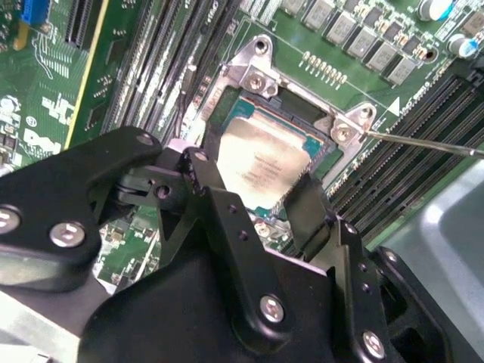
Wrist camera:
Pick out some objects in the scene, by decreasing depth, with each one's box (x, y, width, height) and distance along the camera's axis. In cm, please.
- green motherboard: [0, 0, 484, 292], 12.9 cm
- black memory slot: [182, 0, 60, 113], 12.8 cm
- metal CPU socket bracket: [197, 34, 180, 152], 12.8 cm
- black memory slot: [143, 0, 70, 132], 12.4 cm
- black memory slot: [123, 2, 59, 123], 12.2 cm
- silver capacitor: [448, 34, 31, 25], 11.4 cm
- thin metal rod: [366, 131, 118, 29], 9.6 cm

